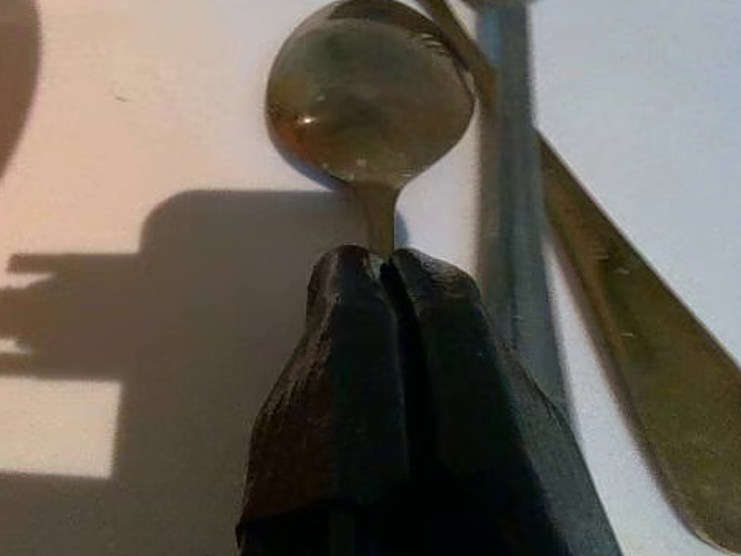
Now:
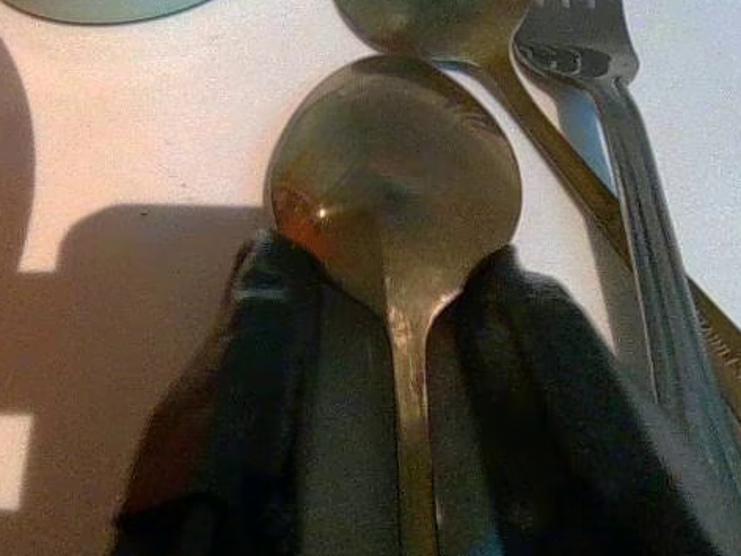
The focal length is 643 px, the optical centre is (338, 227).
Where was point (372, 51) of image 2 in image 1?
out of view
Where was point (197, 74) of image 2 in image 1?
out of view
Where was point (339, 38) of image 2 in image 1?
out of view
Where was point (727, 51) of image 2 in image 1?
out of view
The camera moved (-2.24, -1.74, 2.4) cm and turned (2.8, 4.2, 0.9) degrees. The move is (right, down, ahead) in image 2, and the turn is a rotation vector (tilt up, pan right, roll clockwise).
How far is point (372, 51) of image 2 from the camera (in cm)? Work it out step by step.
Match in image 1: out of view, so can't triangulate
Depth ~ 13.6 cm
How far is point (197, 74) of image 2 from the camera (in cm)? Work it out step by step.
Match in image 1: out of view, so can't triangulate
Depth ~ 13.6 cm
